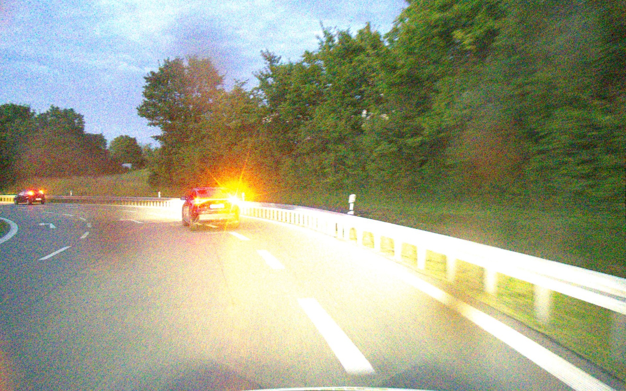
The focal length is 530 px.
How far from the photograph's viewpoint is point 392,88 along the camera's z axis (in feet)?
69.2

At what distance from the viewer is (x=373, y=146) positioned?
864 inches

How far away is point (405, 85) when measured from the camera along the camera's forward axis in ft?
67.4

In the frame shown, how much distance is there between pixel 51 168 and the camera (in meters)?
74.6

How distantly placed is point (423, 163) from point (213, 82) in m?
32.4

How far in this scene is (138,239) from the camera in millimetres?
17609

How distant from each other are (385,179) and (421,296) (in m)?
14.2

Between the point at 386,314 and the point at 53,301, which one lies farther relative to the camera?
the point at 53,301

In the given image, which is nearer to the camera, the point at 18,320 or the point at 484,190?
the point at 18,320

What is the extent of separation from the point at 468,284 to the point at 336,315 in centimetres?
299

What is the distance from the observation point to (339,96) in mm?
27050

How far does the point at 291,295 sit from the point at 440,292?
7.42ft

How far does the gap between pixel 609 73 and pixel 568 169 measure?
2155 millimetres

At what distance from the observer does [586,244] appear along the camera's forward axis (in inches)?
345

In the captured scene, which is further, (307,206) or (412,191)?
(307,206)

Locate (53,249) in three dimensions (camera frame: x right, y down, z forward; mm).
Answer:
(-7847, 1601, 15591)

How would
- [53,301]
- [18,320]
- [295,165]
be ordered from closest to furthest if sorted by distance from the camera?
1. [18,320]
2. [53,301]
3. [295,165]

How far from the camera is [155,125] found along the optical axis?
47.8m

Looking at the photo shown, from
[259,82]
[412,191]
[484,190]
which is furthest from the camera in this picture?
[259,82]

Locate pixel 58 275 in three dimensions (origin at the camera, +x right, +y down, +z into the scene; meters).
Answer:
(-5.02, 1.53, 10.19)

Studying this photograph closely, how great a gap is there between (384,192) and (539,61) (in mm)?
9404

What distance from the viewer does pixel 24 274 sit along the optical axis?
1055 centimetres

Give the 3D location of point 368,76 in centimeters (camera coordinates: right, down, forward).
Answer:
(250, -549, 2627)
